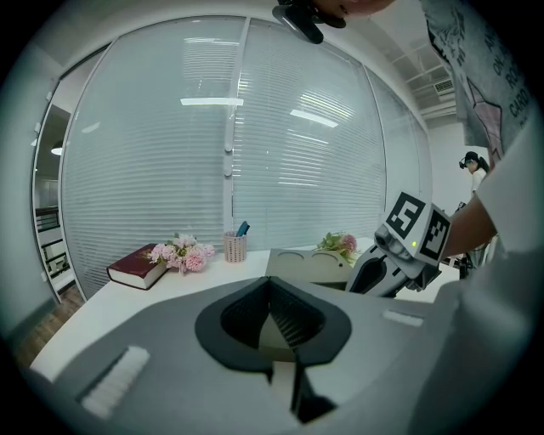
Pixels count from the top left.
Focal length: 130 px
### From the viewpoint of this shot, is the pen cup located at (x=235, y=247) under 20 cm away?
nope

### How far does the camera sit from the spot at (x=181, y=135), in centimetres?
approximately 40.0 cm

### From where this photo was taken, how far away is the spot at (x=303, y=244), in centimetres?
approximately 62.8 cm

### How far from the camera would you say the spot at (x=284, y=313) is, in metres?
approximately 0.078 m

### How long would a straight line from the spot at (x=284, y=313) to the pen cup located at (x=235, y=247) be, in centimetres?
approximately 36.7 cm

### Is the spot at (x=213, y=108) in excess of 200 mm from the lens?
yep

